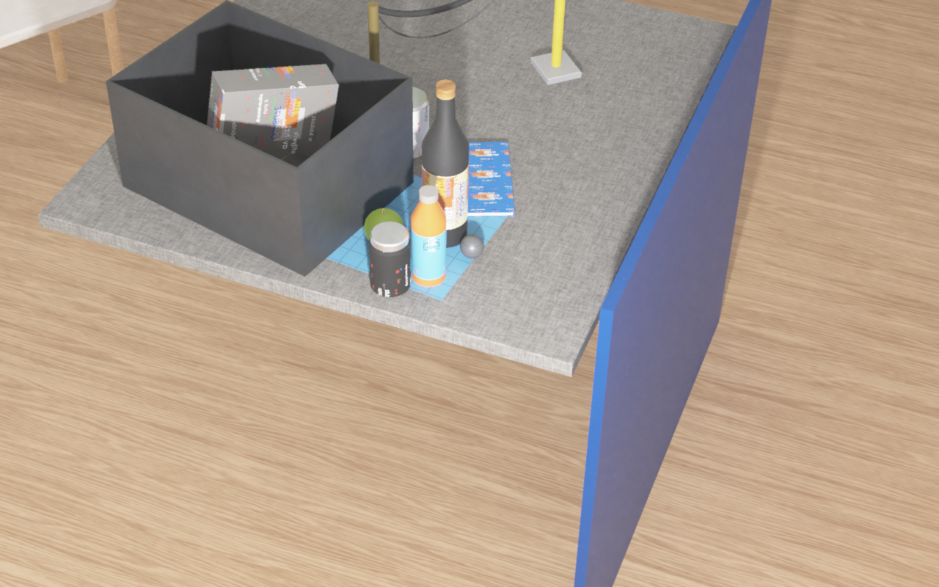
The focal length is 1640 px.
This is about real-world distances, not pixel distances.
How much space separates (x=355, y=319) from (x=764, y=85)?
1.415m

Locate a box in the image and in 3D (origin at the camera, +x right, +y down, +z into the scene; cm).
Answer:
[275,108], at (-31.5, -30.1, 266.0)

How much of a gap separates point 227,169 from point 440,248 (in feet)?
1.189

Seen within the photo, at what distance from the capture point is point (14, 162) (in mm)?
4133

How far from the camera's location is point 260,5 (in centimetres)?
324.1

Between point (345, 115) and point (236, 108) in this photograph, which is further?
point (345, 115)

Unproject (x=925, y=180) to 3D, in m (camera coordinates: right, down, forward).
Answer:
(1.153, -0.285, 4.137)

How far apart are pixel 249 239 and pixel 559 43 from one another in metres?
0.739

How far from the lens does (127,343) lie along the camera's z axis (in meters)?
3.661

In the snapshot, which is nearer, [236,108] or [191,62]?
[236,108]

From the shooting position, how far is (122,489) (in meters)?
3.348

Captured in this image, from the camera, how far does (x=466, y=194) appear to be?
8.731 feet

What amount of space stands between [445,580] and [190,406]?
2.354 feet

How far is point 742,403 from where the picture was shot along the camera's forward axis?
3.555 m

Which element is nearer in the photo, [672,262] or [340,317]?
[672,262]

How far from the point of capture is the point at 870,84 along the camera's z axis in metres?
4.444

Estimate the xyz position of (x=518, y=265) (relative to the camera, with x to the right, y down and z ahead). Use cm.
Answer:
(8.0, -4.5, 268.2)

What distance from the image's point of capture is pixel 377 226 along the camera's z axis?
2575 millimetres
